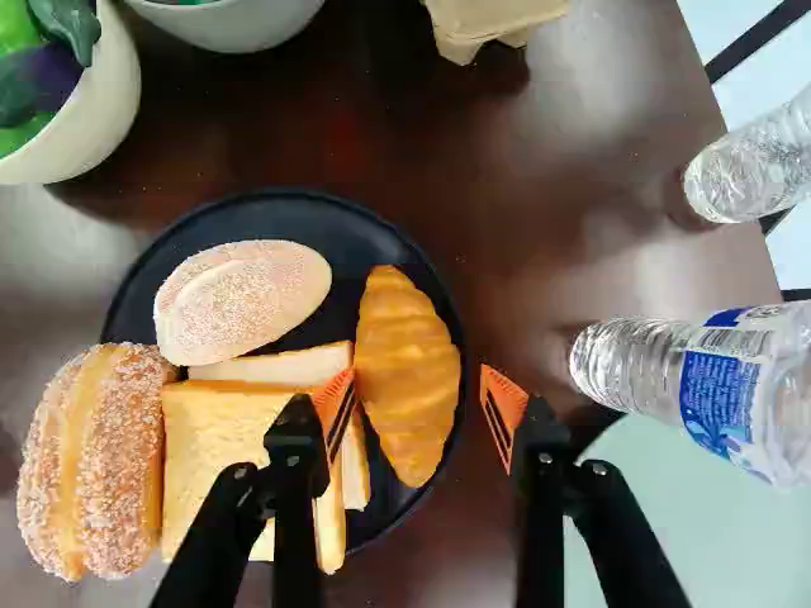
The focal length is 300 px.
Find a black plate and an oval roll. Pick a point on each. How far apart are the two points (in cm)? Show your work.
Black plate: pixel (285, 203), depth ≈ 21.2 cm
Oval roll: pixel (240, 299), depth ≈ 16.8 cm
Offset across the image ≈ 7.1 cm
Depth offset = 21.2 - 16.8 = 4.4 cm
Distance = √(offset across the image² + depth offset²) = √(7.1² + 4.4²) = 8.4 cm
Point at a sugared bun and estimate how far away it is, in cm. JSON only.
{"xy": [95, 456], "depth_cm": 15.1}
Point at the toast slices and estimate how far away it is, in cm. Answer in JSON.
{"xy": [227, 431], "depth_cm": 18.0}
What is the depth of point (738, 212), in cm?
20.4
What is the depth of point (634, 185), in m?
0.229
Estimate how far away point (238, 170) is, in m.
0.222
